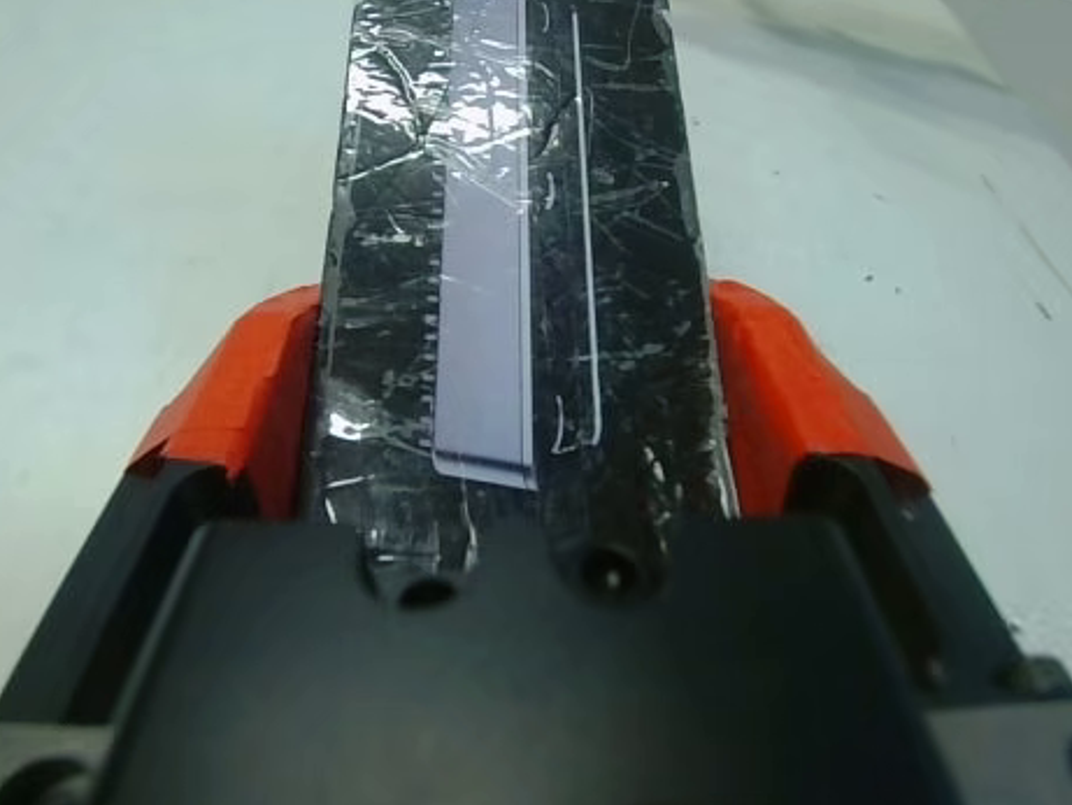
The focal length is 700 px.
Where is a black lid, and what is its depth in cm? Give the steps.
Location: (517, 247)
Edge pixels: (326, 257), (701, 257)
Size in the image = 701 − 326 = 375 px
Physical size ≈ 5.8 cm
Distance from the camera = focal length × physical size / size in the image = 700 × 5.8 / 375 = 10.8 cm
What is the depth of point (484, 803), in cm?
4.3
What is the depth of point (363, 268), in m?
0.107
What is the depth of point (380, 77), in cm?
12.3
